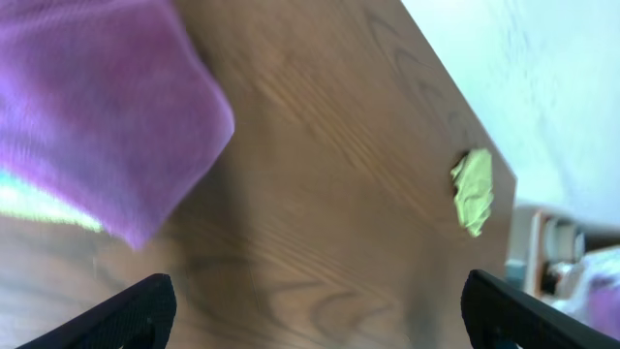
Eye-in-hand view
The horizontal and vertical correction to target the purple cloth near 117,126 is 4.6 inches to the left and 0.6 inches up.
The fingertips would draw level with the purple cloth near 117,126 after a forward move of 4.4 inches.
